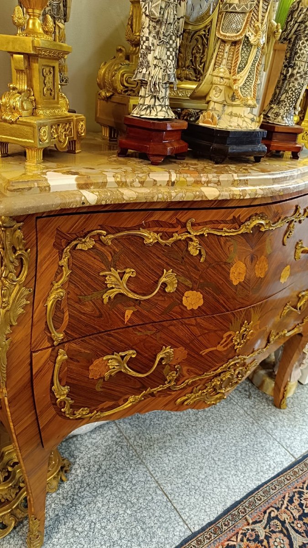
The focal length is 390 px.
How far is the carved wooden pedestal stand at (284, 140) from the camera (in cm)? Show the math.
Opposite edges: (260, 128), (302, 128)
Actual size ≈ 11.4 cm
Apparent size = 302 - 260 = 42 px
Depth = focal length * actual size / apparent size = 390 * 11.4 / 42 = 105.9 cm
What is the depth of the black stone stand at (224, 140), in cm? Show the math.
Opposite edges: (181, 138), (266, 147)
Actual size ≈ 19.8 cm
Apparent size = sqrt((266 - 181)^2 + (147 - 138)^2) = 85 px
Depth = focal length * actual size / apparent size = 390 * 19.8 / 85 = 90.8 cm
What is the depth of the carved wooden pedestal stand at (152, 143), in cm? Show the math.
Opposite edges: (118, 144), (187, 144)
Actual size ≈ 14.5 cm
Apparent size = 187 - 118 = 69 px
Depth = focal length * actual size / apparent size = 390 * 14.5 / 69 = 82.0 cm
